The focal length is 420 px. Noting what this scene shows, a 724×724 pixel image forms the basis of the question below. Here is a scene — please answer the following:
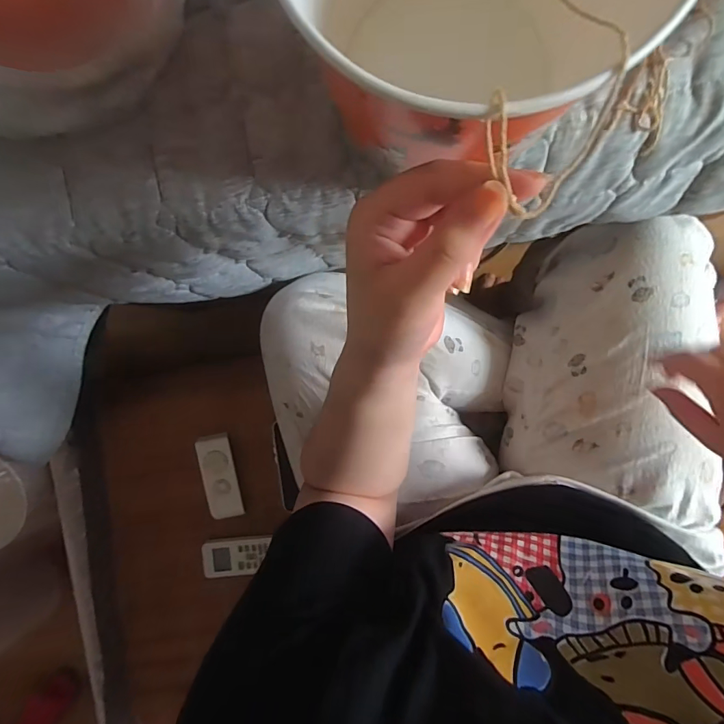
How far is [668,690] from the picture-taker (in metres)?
0.226

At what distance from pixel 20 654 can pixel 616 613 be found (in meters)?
1.651

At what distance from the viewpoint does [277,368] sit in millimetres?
470

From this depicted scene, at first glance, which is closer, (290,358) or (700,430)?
(700,430)

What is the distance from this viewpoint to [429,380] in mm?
487

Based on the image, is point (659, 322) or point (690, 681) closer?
point (690, 681)

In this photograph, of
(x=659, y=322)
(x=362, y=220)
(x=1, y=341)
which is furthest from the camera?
(x=1, y=341)

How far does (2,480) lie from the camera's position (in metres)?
0.647

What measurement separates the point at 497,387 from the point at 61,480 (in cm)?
66.8

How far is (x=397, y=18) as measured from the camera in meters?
0.258

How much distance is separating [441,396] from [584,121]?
310 millimetres

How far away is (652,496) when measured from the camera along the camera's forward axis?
0.432 meters

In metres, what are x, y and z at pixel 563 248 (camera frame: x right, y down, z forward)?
(0.246, -0.138, 0.517)

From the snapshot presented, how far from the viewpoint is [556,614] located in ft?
0.924

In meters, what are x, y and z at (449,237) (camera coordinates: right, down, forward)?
(0.035, -0.049, 0.167)

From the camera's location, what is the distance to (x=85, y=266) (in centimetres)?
32.5

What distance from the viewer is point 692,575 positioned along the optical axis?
0.907 ft

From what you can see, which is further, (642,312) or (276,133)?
(642,312)

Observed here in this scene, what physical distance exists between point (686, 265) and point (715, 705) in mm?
364

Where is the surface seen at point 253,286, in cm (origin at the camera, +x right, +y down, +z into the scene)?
(-12.0, -8.4, 46.9)

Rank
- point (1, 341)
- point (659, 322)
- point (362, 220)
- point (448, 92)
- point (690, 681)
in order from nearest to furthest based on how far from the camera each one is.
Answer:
1. point (362, 220)
2. point (690, 681)
3. point (448, 92)
4. point (659, 322)
5. point (1, 341)

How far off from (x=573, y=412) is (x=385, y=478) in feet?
0.759

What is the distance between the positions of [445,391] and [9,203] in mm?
426
